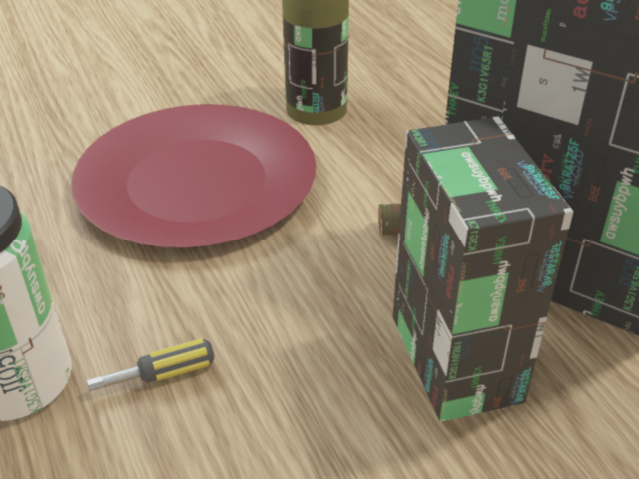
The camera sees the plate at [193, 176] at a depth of 75 cm.
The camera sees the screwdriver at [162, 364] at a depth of 56 cm.
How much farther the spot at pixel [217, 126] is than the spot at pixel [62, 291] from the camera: 16 cm.
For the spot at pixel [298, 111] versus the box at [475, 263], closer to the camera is the box at [475, 263].
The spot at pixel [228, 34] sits 96 cm from the camera.
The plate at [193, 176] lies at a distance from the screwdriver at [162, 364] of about 23 cm.
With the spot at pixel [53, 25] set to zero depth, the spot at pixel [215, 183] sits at -25 cm.
